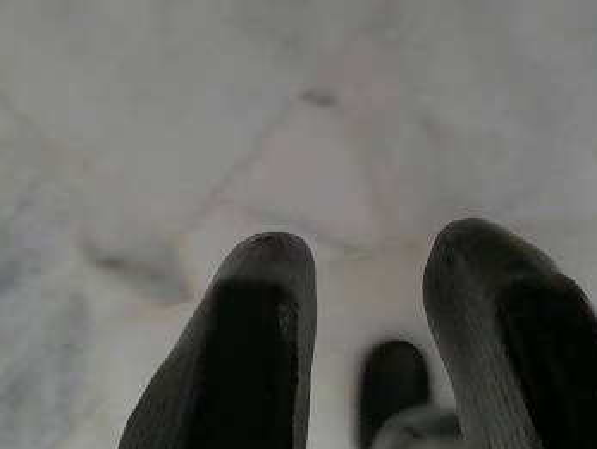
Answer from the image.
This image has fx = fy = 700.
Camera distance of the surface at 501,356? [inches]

2.7 inches

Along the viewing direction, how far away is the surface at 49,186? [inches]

28.0 inches

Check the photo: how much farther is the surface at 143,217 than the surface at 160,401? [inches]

24.7 inches

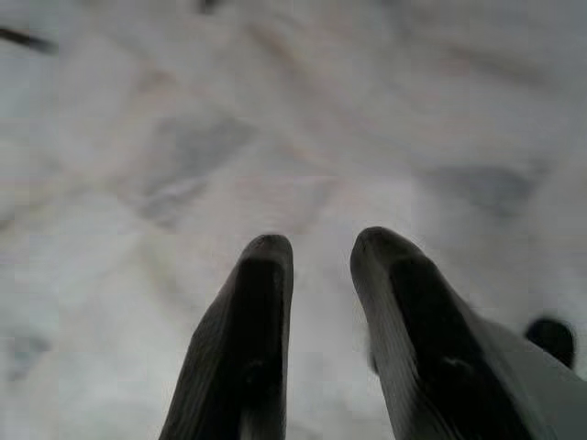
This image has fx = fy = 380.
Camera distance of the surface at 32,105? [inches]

33.3 inches

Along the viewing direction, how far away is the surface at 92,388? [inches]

32.0 inches

